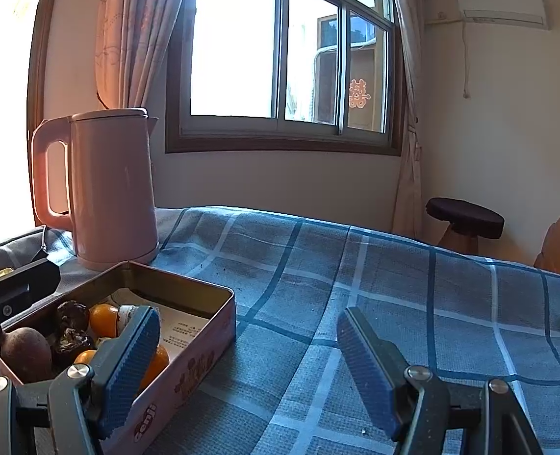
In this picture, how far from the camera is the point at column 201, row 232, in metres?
0.468
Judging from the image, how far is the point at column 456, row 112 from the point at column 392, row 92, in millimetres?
589
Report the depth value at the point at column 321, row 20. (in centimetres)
153.2
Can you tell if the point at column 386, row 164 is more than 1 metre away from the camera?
Yes.
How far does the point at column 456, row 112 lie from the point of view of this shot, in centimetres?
203.3
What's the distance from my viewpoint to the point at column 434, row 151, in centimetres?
225.9
